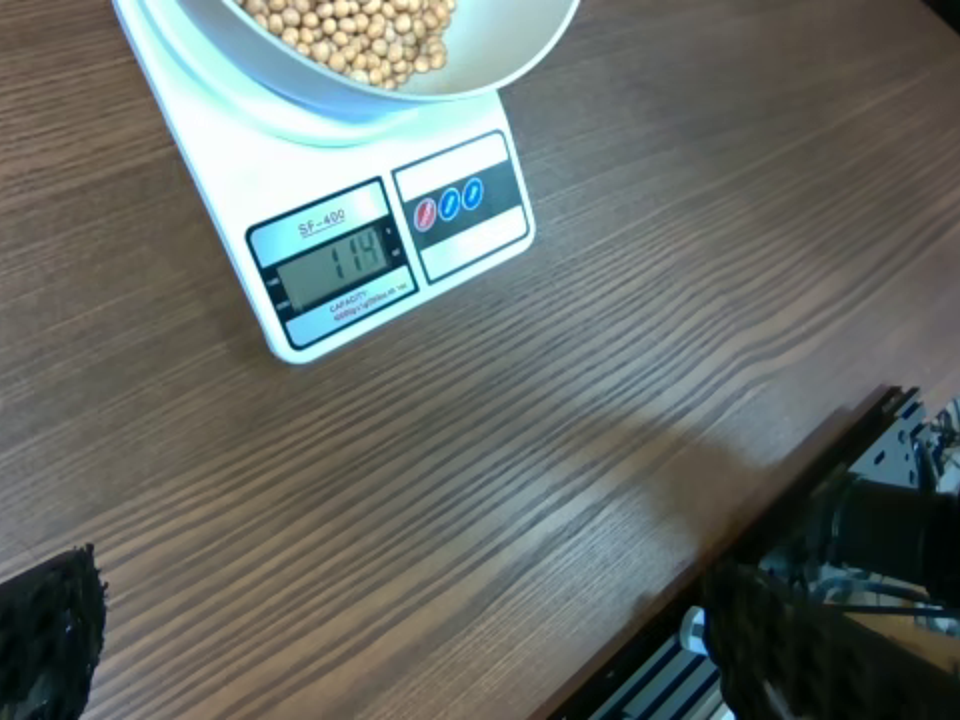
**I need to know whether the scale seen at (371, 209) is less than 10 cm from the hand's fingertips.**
no

